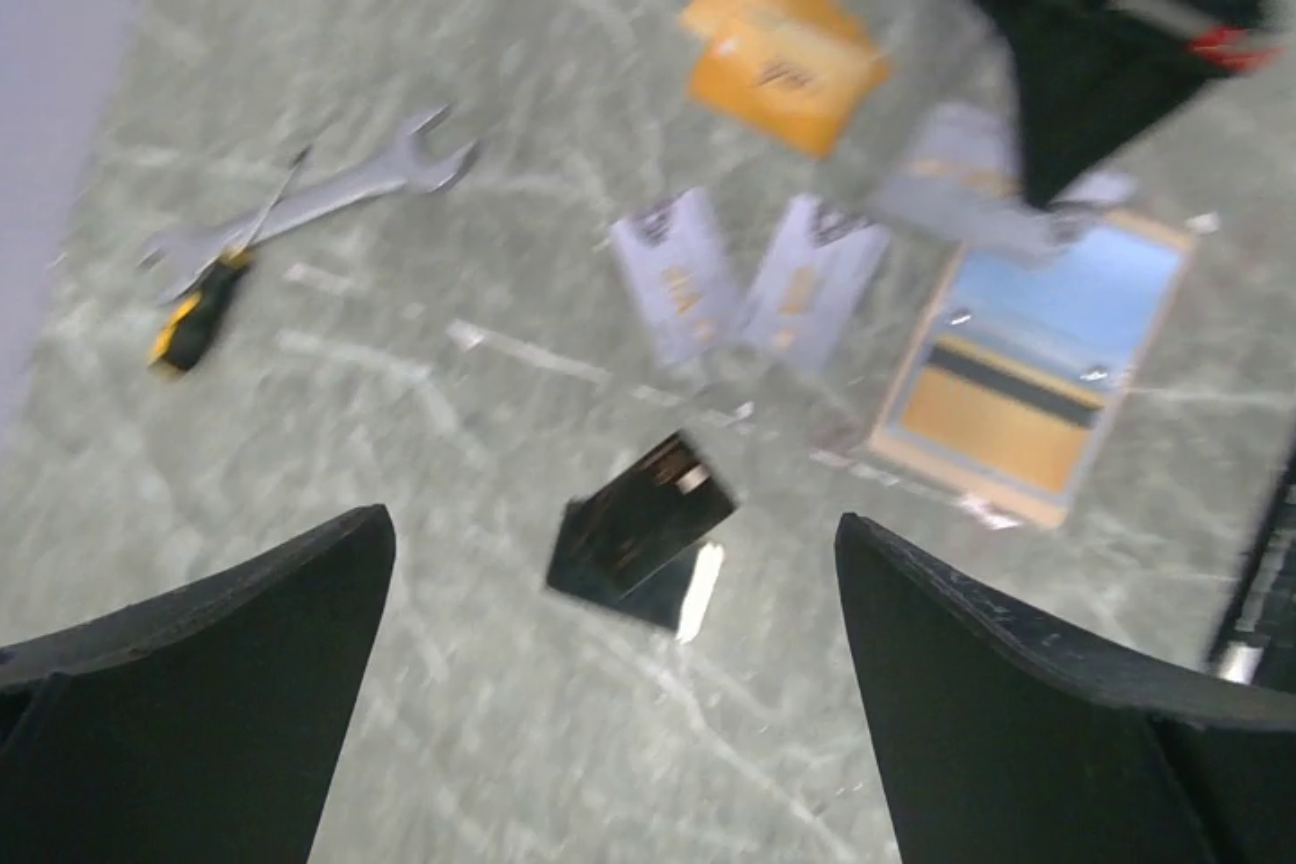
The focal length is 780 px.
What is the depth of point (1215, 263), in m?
0.381
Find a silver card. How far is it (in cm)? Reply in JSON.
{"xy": [670, 243], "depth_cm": 42.9}
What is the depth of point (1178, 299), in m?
0.384
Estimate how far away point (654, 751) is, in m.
0.429
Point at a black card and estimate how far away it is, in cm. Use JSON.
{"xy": [665, 503], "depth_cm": 42.7}
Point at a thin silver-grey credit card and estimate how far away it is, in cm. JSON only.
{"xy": [823, 256], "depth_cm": 41.4}
